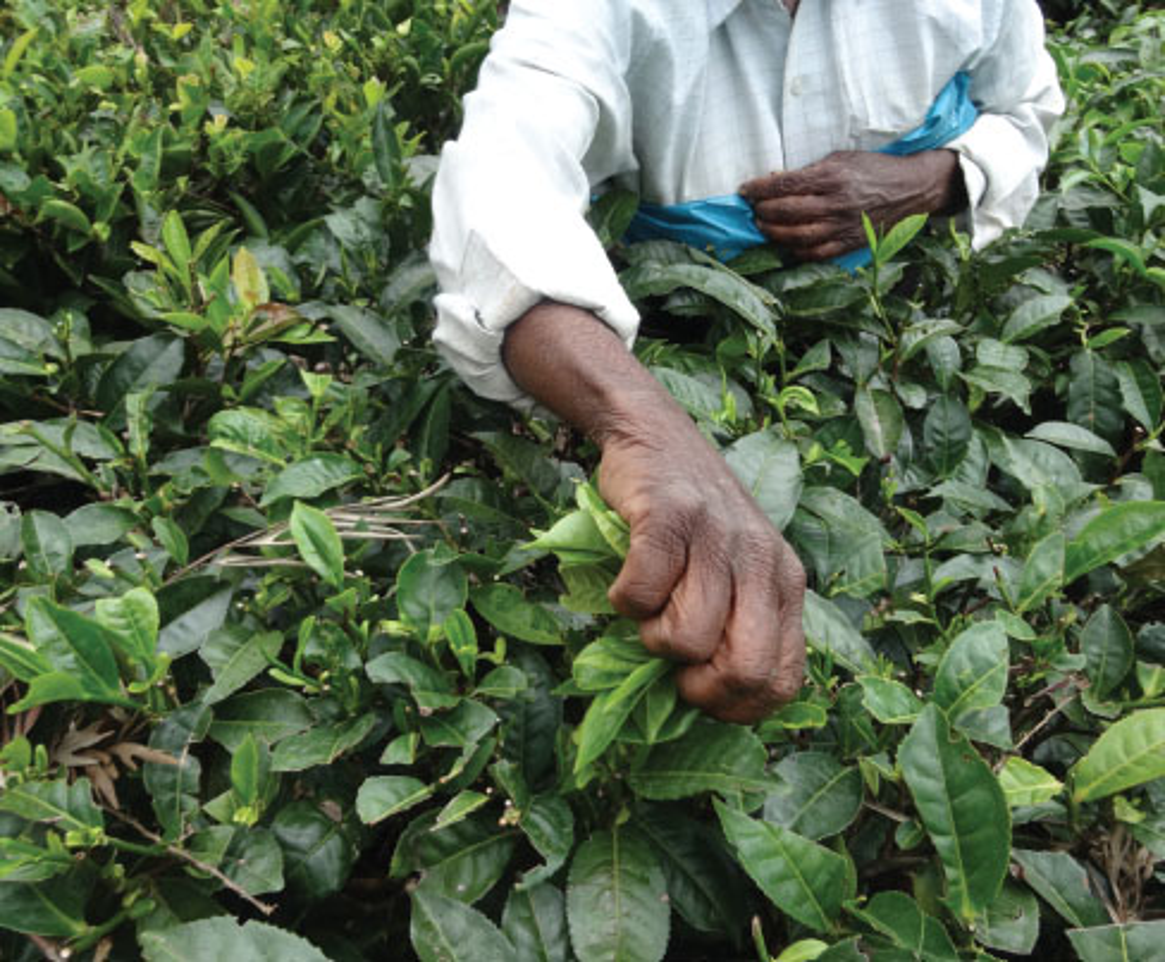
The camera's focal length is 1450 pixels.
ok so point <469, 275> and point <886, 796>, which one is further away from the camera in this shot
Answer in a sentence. The more distant is point <469, 275>.
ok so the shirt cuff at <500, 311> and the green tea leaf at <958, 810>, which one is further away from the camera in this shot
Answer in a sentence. The more distant is the shirt cuff.
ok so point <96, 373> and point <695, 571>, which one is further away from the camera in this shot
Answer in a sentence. The more distant is point <96, 373>.
